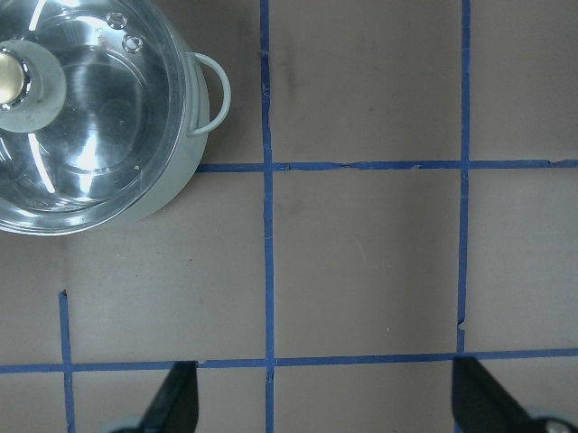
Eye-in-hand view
<question>closer one? point (128, 290) / point (161, 161)</question>
<answer>Point (161, 161)</answer>
<question>Which is further into the scene, the lid at (90, 107) or point (560, 370)?</question>
<answer>Point (560, 370)</answer>
<question>Camera distance of point (140, 416)?</question>
<answer>About 511 millimeters</answer>
